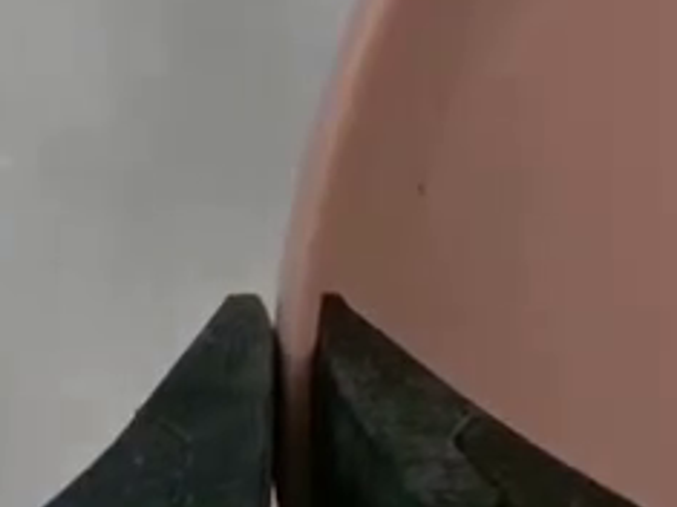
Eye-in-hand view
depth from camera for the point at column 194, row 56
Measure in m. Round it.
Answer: It's about 0.28 m away.
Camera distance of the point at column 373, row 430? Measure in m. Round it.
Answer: Roughly 0.07 m.
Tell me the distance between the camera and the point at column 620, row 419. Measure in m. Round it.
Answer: Estimated at 0.15 m.
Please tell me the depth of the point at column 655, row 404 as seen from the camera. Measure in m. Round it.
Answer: Approximately 0.15 m.
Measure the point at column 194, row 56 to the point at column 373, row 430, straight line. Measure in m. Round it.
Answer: That's roughly 0.22 m.
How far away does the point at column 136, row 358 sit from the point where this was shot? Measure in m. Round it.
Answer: Maybe 0.25 m.
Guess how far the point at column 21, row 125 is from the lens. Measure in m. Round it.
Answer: It's roughly 0.28 m from the lens.
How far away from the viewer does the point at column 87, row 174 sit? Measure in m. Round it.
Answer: The depth is 0.27 m.
